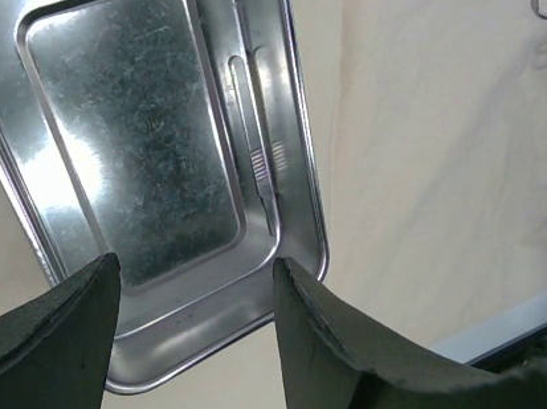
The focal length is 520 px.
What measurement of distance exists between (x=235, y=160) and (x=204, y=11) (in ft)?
0.297

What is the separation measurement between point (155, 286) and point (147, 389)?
6.4 centimetres

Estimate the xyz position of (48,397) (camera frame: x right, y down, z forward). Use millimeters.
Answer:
(-38, 33, 84)

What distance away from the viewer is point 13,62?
23.7 centimetres

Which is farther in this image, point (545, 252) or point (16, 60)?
point (545, 252)

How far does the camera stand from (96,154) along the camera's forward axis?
273 millimetres

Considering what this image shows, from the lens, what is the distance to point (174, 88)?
28.6cm

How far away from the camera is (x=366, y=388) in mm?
63

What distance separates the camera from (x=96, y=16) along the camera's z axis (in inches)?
9.85

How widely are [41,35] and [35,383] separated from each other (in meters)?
0.209

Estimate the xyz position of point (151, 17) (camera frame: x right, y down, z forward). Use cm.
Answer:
(-6.4, -9.8, 26.6)

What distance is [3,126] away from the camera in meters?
0.243

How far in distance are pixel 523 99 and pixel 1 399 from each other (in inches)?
18.91

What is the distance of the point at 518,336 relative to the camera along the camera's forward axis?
0.610 metres

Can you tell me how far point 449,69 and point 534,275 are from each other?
28.8cm

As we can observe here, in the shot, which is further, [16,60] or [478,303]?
[478,303]

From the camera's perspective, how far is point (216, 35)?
0.951ft

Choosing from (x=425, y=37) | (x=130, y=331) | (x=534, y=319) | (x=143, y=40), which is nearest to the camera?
(x=143, y=40)

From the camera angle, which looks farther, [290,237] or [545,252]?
[545,252]

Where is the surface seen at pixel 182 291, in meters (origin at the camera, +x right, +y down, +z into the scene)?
(-0.059, 0.056, 0.332)

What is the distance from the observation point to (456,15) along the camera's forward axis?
38.5 centimetres

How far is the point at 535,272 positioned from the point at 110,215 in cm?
47.1

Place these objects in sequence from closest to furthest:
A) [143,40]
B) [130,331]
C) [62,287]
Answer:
1. [62,287]
2. [143,40]
3. [130,331]
